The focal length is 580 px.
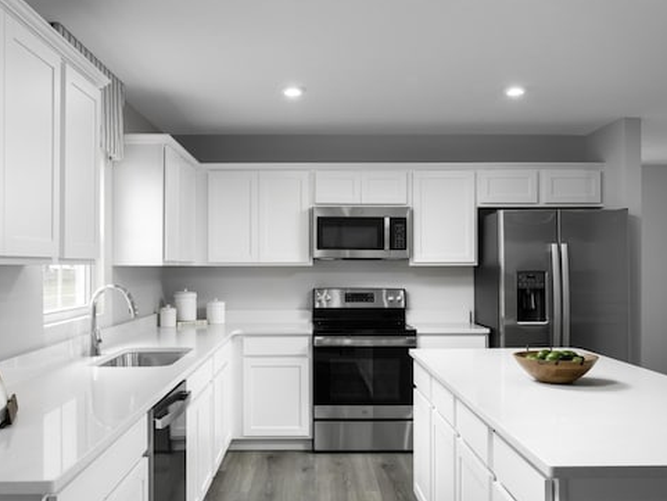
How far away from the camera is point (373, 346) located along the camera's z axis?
423 centimetres

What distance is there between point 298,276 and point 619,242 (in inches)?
97.9

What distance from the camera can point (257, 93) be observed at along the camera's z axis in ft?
12.3

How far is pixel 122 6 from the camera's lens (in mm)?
2505

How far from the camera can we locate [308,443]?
429 cm

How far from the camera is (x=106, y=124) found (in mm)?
3179

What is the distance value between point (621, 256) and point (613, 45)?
5.88 ft

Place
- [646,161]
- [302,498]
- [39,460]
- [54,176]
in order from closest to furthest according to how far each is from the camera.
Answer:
[39,460], [54,176], [302,498], [646,161]

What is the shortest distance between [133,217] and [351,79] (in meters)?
1.55

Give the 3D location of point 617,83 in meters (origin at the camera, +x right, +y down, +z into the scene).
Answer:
(1.76, -1.03, 3.67)

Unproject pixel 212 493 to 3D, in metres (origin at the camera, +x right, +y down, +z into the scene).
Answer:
(-0.72, 1.45, 3.40)

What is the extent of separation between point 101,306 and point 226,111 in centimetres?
167

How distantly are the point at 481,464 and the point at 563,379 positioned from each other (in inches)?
19.8

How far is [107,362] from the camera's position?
287 cm

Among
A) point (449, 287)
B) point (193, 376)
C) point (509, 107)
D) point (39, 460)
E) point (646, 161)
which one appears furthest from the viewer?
point (646, 161)

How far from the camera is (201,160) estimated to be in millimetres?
4942

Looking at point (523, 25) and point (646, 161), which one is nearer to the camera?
point (523, 25)

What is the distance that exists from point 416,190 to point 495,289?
3.21 feet

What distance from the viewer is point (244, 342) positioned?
4.21 meters

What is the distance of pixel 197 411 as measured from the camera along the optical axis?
283cm

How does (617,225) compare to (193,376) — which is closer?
(193,376)

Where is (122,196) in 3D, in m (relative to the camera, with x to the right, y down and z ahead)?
(-1.28, -0.33, 3.47)

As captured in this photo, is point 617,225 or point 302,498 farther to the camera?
point 617,225
